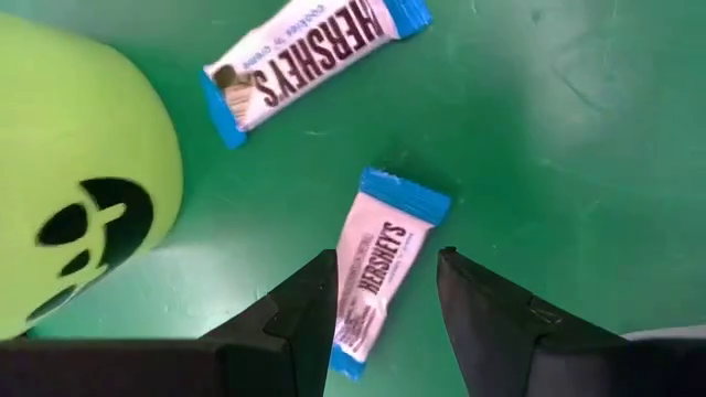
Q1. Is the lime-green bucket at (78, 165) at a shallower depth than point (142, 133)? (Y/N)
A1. Y

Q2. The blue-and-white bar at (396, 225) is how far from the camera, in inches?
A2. 5.2

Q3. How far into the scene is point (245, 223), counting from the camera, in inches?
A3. 6.5

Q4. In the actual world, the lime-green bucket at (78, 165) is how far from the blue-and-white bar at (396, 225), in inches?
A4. 4.3

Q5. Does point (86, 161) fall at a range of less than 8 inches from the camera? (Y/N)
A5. Y

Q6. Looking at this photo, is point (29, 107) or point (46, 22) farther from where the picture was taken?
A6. point (46, 22)

